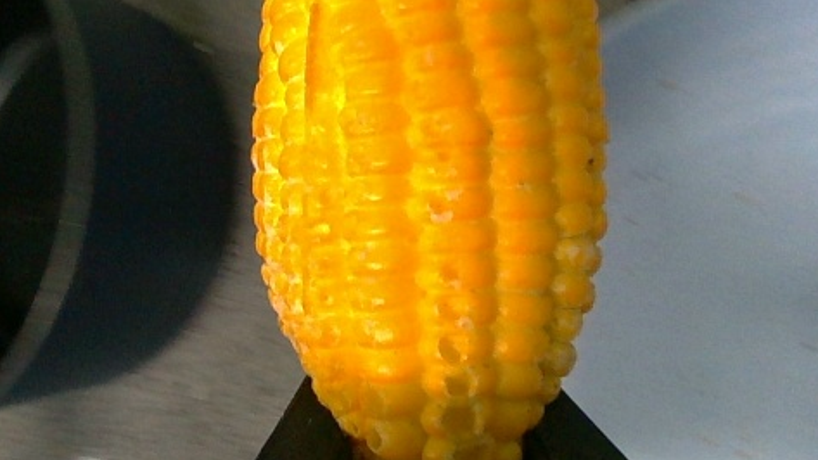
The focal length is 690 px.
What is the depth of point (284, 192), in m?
0.083
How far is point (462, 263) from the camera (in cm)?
7.2
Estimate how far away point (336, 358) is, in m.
0.076
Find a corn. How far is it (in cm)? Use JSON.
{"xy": [431, 121], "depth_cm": 7.3}
